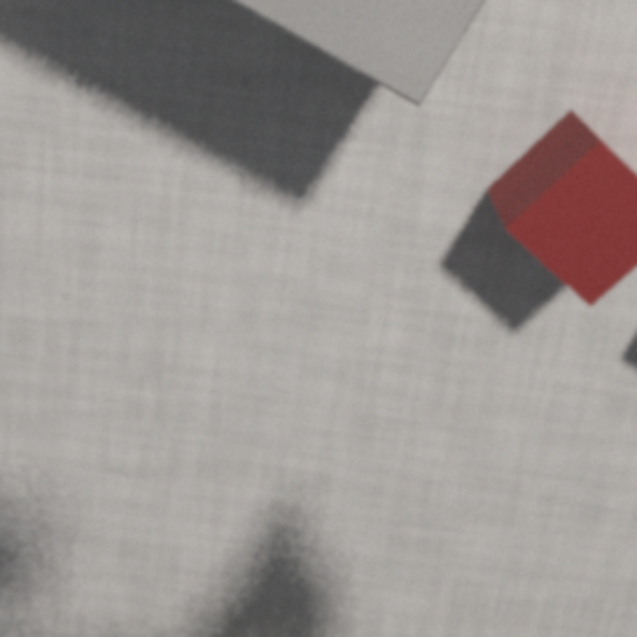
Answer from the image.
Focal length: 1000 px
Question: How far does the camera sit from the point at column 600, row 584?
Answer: ~291 mm.

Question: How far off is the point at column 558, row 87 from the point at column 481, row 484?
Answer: ~110 mm.

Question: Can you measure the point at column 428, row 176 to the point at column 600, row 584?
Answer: ~130 mm.

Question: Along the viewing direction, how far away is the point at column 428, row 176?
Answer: ~239 mm.

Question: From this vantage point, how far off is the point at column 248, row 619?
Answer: ~298 mm.

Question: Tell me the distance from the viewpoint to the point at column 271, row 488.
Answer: ~279 mm.

